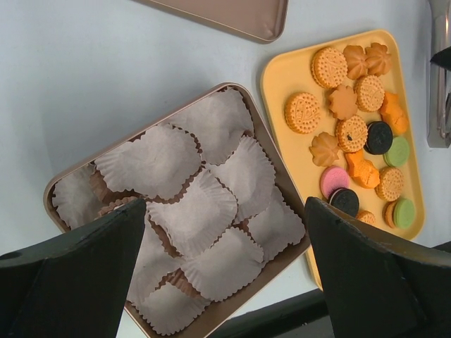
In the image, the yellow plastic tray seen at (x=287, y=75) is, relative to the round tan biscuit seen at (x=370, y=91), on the left.
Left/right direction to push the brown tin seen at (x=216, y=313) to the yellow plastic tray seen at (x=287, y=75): right.
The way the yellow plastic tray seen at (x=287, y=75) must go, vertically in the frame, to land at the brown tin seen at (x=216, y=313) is down.
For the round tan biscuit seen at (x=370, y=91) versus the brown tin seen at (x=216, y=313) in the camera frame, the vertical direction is up.
